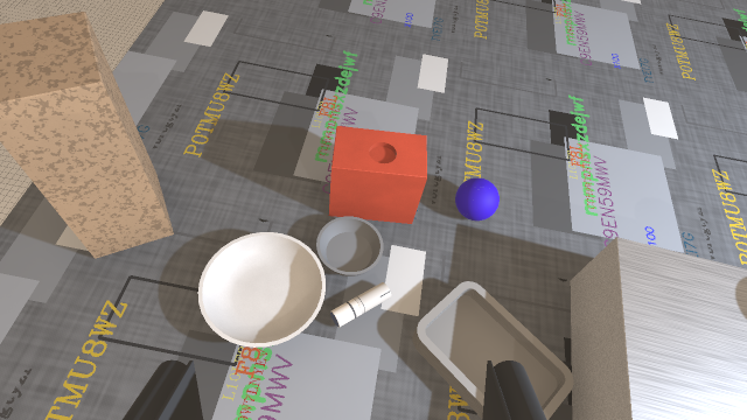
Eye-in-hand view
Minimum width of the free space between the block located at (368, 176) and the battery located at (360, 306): 0.066 meters
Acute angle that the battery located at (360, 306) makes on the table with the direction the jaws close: 34°
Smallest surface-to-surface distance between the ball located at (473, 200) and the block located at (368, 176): 0.037 meters
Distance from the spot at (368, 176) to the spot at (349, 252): 0.071 meters
